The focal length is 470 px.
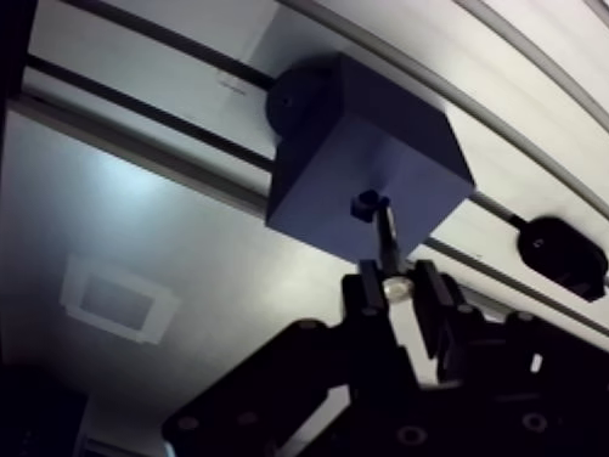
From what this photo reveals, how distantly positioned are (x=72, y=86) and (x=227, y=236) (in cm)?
14.4

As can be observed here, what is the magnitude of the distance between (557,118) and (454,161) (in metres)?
0.102

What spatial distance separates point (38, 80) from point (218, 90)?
11.9cm

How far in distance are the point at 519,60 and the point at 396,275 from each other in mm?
156

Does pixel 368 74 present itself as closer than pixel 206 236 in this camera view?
Yes

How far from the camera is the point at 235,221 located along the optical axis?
0.307 meters

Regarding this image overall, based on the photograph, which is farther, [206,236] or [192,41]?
[206,236]

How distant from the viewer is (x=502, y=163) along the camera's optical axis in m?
0.281

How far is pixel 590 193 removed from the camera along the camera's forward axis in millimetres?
302

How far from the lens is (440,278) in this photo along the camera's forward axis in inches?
6.19

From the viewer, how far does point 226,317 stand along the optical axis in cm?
37.8

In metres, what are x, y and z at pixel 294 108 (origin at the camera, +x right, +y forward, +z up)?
(-0.005, 0.249, 0.065)

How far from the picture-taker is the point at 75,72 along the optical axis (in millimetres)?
253

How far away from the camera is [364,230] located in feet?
0.755

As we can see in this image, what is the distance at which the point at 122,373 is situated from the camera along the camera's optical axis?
455 millimetres

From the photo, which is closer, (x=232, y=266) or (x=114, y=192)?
(x=114, y=192)

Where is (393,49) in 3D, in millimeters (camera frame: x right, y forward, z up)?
(48, 239, 98)

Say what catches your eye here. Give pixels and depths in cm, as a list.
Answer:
- blue block (368, 159): 20.2 cm
- slotted aluminium table (553, 108): 25.1 cm
